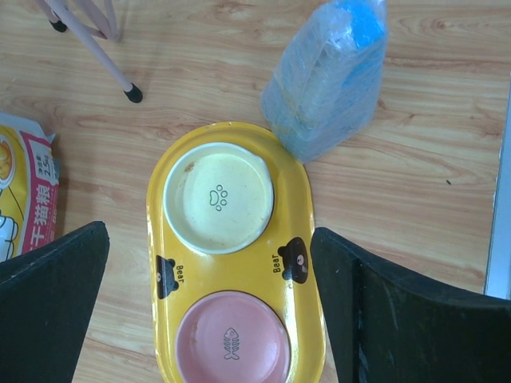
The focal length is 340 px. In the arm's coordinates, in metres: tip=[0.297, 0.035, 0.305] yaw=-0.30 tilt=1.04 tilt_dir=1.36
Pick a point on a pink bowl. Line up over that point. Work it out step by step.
Pink bowl: at (233, 349)
Where the gripper would land: (251, 239)
Offset right in the image: about -0.027 m
Offset up in the image: about -0.128 m
Image right, in the arm's axes = (cos(yaw), sin(yaw)) = (cos(-0.30), sin(-0.30)) = (0.955, -0.296)
Image up, in the arm's axes = (-sin(yaw), cos(yaw)) = (0.296, 0.955)
Move = offset right * image right + offset up * image up = -0.027 * (0.955, -0.296) + (-0.128) * (0.296, 0.955) = (-0.064, -0.114) m
New position = tip + move = (0.297, 0.035) + (-0.064, -0.114) = (0.233, -0.079) m
Length of the move = sqrt((-0.064)^2 + (-0.114)^2) = 0.131 m
Lined up before the move (within 0.02 m)? 0.131 >= 0.02, so no
